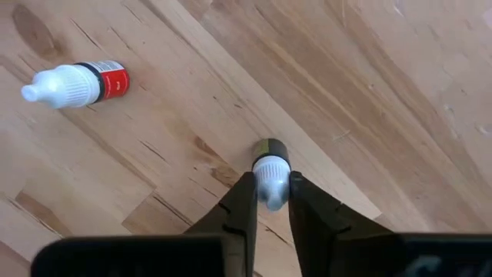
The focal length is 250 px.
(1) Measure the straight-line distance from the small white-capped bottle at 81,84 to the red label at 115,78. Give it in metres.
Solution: The distance is about 0.020 metres.
